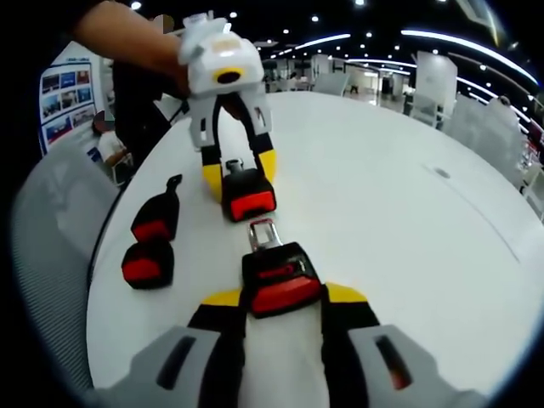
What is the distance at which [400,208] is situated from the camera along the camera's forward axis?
18.7 centimetres

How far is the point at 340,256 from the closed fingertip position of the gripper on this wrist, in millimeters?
60

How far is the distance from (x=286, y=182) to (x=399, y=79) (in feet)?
20.534

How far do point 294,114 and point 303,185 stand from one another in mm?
451

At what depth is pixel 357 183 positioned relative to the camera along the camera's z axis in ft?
0.754

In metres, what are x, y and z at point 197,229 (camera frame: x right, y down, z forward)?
(-0.087, 0.022, 0.182)

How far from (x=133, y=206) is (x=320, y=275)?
0.292m

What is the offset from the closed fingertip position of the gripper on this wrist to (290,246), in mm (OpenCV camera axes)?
(5, -35, 8)

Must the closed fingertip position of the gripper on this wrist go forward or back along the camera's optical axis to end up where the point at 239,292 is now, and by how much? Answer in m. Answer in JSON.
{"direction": "back", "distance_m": 0.026}

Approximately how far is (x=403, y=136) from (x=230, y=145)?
1.591 feet

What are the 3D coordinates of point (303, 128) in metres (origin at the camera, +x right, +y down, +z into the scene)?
(0.067, -0.208, 0.426)

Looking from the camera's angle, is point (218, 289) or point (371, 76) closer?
point (218, 289)

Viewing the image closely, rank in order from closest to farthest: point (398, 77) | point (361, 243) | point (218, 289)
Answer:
point (218, 289) → point (361, 243) → point (398, 77)

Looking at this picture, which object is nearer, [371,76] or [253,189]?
[253,189]

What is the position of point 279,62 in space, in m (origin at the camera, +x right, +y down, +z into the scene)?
(0.048, -4.938, 4.541)

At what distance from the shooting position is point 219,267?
0.481 ft

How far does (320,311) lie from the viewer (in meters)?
0.113

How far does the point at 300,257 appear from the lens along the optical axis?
123 mm

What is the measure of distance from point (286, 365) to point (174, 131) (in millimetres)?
800

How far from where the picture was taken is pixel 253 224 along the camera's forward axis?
17.6 cm

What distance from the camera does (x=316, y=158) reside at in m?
0.291

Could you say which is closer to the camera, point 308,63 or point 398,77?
point 398,77

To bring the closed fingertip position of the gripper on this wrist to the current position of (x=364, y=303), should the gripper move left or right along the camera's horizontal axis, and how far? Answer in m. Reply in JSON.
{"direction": "right", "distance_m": 0.042}

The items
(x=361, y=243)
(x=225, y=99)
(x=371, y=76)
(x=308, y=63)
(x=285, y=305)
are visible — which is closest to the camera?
(x=285, y=305)

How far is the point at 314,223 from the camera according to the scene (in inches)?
7.06

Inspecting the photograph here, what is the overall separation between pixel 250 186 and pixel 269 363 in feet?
0.524

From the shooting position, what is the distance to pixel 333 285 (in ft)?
0.341
